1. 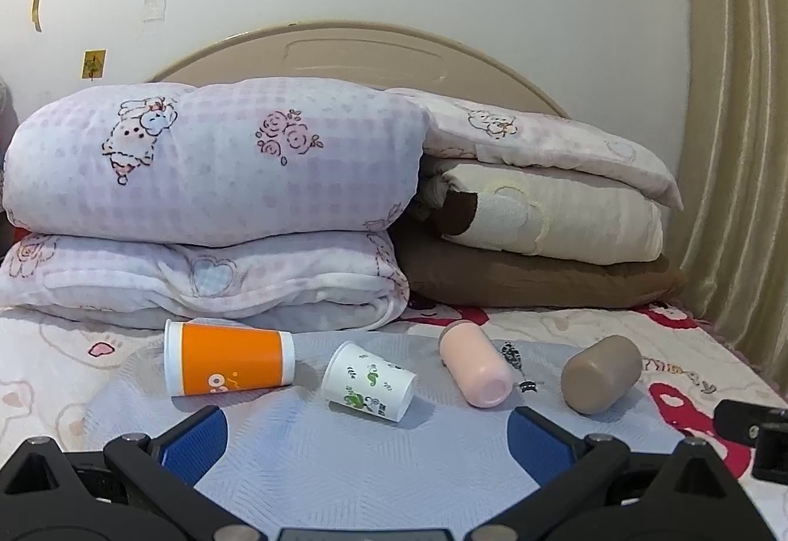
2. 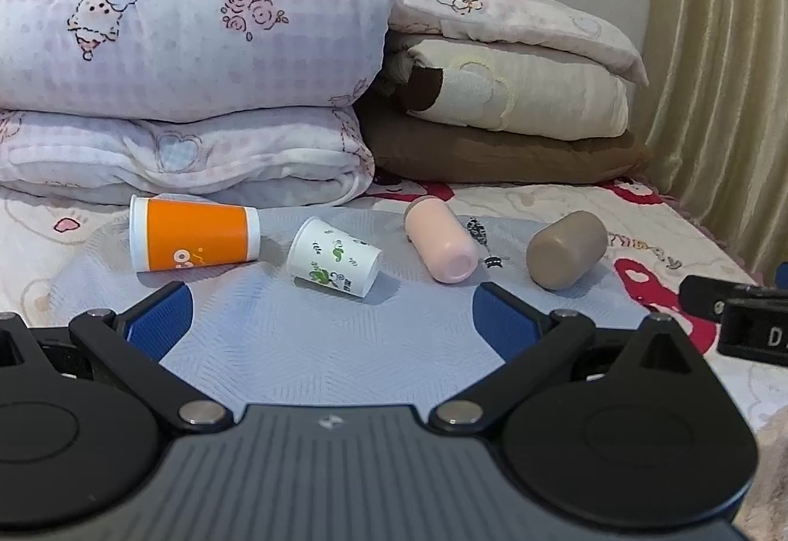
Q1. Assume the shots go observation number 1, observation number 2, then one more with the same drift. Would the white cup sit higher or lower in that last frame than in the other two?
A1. higher

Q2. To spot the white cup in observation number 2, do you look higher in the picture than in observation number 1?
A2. yes

